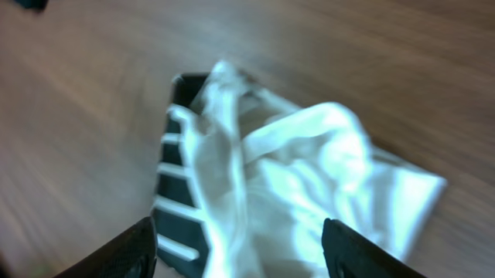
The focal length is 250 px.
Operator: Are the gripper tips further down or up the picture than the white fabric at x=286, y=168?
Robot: down
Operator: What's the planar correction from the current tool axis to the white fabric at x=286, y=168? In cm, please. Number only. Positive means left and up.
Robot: -3.2, -3.4
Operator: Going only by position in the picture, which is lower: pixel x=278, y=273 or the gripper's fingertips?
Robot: pixel x=278, y=273
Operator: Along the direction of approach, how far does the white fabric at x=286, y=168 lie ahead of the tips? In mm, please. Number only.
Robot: 100
